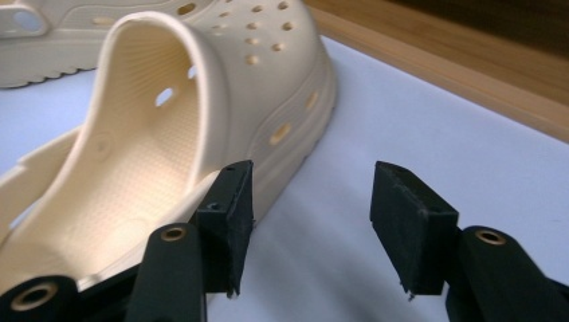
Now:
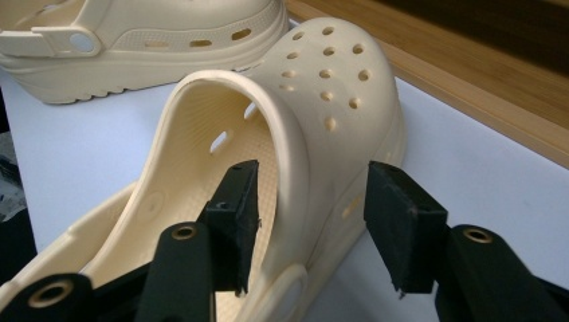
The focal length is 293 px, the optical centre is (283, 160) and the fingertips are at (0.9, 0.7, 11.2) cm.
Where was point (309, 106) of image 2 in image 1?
[232, 47]
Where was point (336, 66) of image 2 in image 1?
[262, 20]
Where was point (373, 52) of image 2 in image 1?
[298, 9]
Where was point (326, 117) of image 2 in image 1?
[248, 55]
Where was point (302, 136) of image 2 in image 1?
[222, 68]
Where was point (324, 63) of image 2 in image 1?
[251, 18]
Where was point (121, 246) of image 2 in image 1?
[72, 181]
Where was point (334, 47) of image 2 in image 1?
[262, 5]
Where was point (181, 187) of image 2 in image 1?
[129, 132]
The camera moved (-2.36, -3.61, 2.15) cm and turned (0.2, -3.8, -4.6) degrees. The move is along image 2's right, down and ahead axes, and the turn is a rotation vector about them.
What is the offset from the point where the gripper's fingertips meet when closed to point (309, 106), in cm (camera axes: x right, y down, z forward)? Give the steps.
In image 1: (232, 47)
Lens distortion: small
Without the rotation = (232, 47) rotated by (-0.2, 3.8, 4.6) degrees = (261, 46)
Parallax in y = 46 - 106 = -60 px
Pixels from centre = 46 - 160 = -114 px
Depth = (focal length * move down - pixels from centre * move ahead) / parallax = (293 * (-3.61) - (-114) * 2.15) / (-60) = (-1057.73 - (-245.1)) / (-60) = -812.63 / (-60) = 13.5 cm
Right of the camera = (x - centre x) * depth / focal length = (309 - 283) * 13.5 / 293 = 1.2 cm
Down from the camera = (y - centre y) * depth / focal length = (106 - 160) * 13.5 / 293 = -2.5 cm
From the fingertips = (right, down, depth) - fingertips = (1.2, -2.5, 13.5) - (0.9, 0.7, 11.2) = (0.3, -3.2, 2.3) cm
If I closed now, would that point be between the fingertips? no
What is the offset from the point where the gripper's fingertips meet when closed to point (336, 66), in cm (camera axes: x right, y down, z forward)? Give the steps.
In image 1: (262, 20)
Lens distortion: small
Without the rotation = (262, 20) rotated by (-0.2, 3.8, 4.6) degrees = (293, 21)
Parallax in y = 21 - 66 = -45 px
Pixels from centre = 21 - 160 = -139 px
Depth = (focal length * move down - pixels from centre * move ahead) / parallax = (293 * (-3.61) - (-139) * 2.15) / (-45) = (-1057.73 - (-298.85)) / (-45) = -758.88 / (-45) = 16.9 cm
Right of the camera = (x - centre x) * depth / focal length = (336 - 283) * 16.9 / 293 = 3.1 cm
Down from the camera = (y - centre y) * depth / focal length = (66 - 160) * 16.9 / 293 = -5.4 cm
From the fingertips = (right, down, depth) - fingertips = (3.1, -5.4, 16.9) - (0.9, 0.7, 11.2) = (2.2, -6.1, 5.7) cm
If I closed now, would that point be between the fingertips? no
